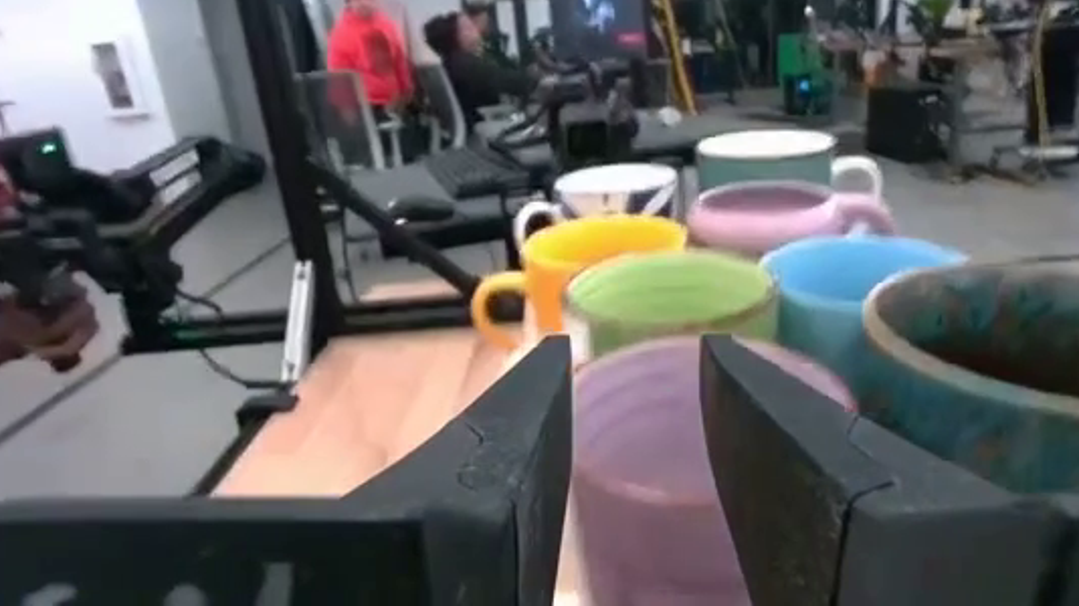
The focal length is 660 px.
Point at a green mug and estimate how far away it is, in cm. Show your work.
Position in the image: (647, 295)
Opposite edges: (568, 310), (777, 290)
Span in the image = sqrt((777 - 568)^2 + (310 - 290)^2) = 210 px
Actual span ≈ 8.7 cm
Depth = focal length * actual span / span in the image = 660 * 8.7 / 210 = 27.3 cm
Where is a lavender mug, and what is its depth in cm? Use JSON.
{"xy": [740, 233], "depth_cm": 35.6}
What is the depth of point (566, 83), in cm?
69.6
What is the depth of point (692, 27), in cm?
549.3
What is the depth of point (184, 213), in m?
0.89
